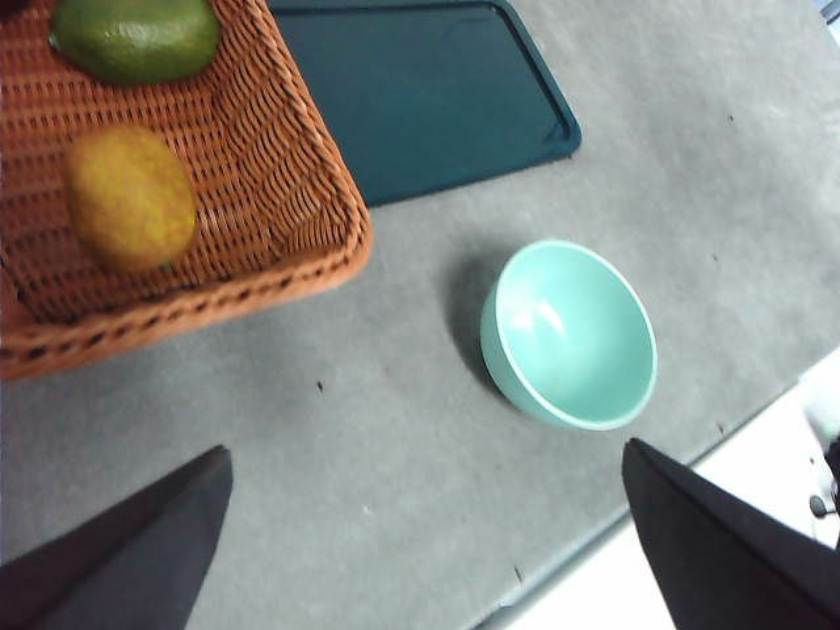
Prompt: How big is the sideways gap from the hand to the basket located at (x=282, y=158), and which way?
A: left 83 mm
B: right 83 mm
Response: A

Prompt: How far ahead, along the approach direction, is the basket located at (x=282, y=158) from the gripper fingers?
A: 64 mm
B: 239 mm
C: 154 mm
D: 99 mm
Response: B

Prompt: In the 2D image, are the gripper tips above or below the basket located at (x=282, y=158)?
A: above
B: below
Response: B

